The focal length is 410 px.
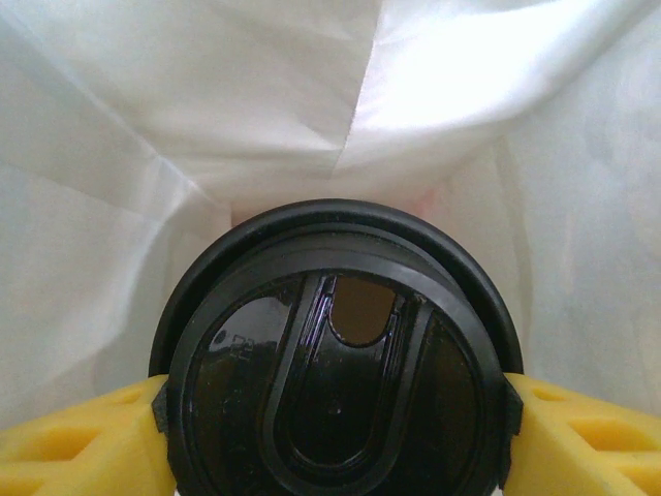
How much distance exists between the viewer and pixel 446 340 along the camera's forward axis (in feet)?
0.281

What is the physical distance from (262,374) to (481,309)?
5.4 cm

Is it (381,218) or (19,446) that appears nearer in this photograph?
(19,446)

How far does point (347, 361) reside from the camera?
0.087 meters

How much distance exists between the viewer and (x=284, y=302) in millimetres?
85

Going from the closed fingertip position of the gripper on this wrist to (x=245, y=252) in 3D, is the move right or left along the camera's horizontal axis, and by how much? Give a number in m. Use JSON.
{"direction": "left", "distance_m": 0.022}

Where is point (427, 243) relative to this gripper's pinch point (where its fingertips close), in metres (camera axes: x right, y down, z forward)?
(0.021, -0.036, 0.003)

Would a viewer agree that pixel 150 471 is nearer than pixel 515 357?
Yes

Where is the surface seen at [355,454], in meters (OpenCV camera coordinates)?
(0.005, 0.045, 0.087)

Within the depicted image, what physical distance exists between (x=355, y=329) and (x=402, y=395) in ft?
0.055

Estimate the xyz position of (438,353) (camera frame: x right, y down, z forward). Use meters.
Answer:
(0.023, 0.023, 0.086)

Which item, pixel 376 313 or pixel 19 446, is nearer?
pixel 19 446

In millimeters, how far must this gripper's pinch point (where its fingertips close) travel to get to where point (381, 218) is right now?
43

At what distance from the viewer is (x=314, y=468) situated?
0.283ft

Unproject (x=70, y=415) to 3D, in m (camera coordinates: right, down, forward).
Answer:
(-0.048, 0.031, 0.074)

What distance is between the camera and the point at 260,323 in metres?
0.085

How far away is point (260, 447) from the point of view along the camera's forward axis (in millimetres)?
84

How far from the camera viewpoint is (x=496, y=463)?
0.273ft

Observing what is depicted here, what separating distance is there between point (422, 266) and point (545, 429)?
36 mm

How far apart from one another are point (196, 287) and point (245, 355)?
2.3 cm

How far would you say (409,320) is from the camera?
0.278ft

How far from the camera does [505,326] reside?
9.6cm
